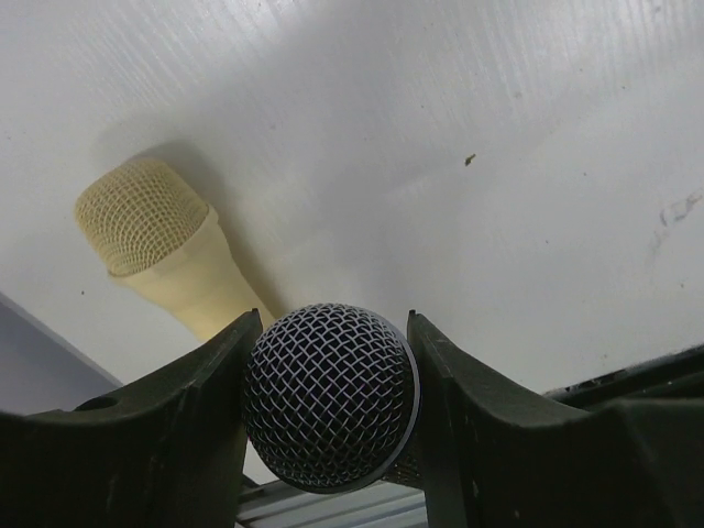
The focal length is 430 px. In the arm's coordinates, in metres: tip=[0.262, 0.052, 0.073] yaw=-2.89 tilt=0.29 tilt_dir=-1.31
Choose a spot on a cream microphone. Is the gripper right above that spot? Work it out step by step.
Cream microphone: at (157, 237)
Spot straight below the gripper: (336, 323)
Offset right in the image: about -0.067 m
Offset up in the image: about 0.020 m
Image right, in the arm's axes = (cos(yaw), sin(yaw)) = (cos(-2.89), sin(-2.89)) = (-0.969, -0.249)
Image up, in the arm's axes = (-sin(yaw), cos(yaw)) = (0.249, -0.969)
Move = offset right * image right + offset up * image up = -0.067 * (-0.969, -0.249) + 0.020 * (0.249, -0.969) = (0.070, -0.003) m
Target = tip + move = (0.262, 0.052) + (0.070, -0.003) = (0.332, 0.049) m
Distance to move = sqrt(0.070^2 + (-0.003)^2) = 0.070 m
Lined up (within 0.02 m)? 0.070 >= 0.02, so no
